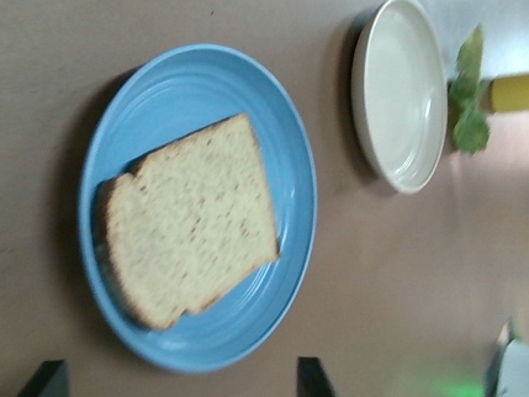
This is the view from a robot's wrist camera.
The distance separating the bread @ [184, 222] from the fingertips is 5.3 inches.
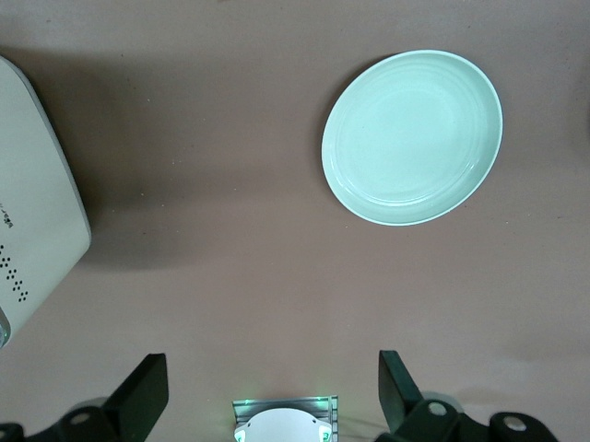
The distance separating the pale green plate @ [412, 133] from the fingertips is 12.6 inches.
